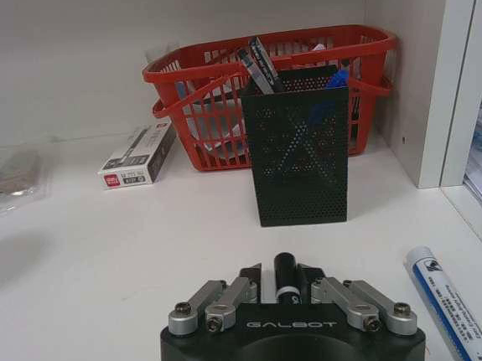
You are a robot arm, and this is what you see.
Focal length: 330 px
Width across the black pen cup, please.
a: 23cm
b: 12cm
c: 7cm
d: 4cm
c

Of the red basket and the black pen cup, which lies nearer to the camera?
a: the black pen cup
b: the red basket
a

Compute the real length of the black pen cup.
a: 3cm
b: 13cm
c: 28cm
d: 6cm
b

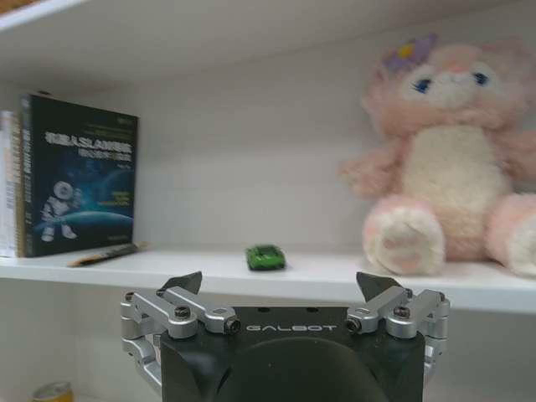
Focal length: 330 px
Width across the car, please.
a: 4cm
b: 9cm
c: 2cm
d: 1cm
a

